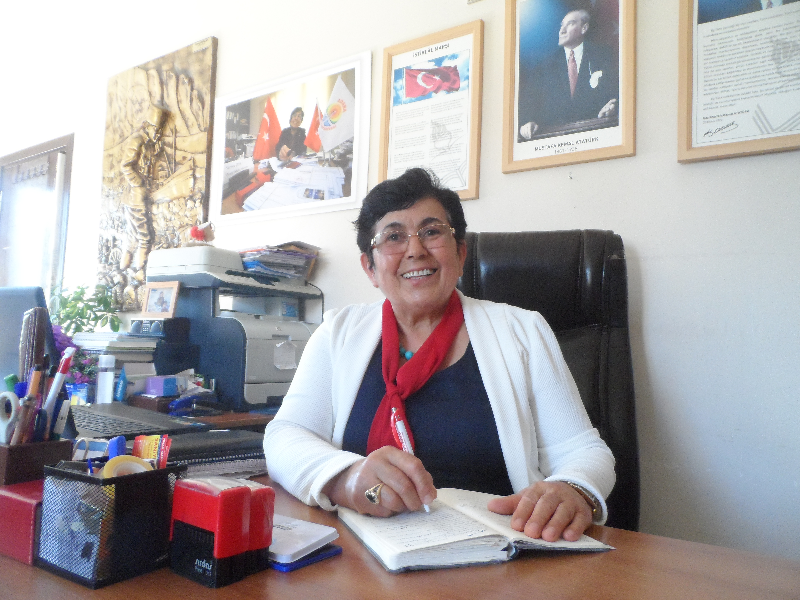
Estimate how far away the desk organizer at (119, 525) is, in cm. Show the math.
Opposite edges: (40, 525), (170, 525)
Real span across the line of sight ≈ 14.6 cm
Span in the image = 170 - 40 = 130 px
Focal length ≈ 550 px
Depth = focal length * real span / span in the image = 550 * 14.6 / 130 = 61.8 cm
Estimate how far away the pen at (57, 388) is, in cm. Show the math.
Opposite edges: (71, 347), (43, 438)
Real span across the line of sight ≈ 11.4 cm
Span in the image = sqrt((71 - 43)^2 + (438 - 347)^2) = 95 px
Depth = focal length * real span / span in the image = 550 * 11.4 / 95 = 66.0 cm
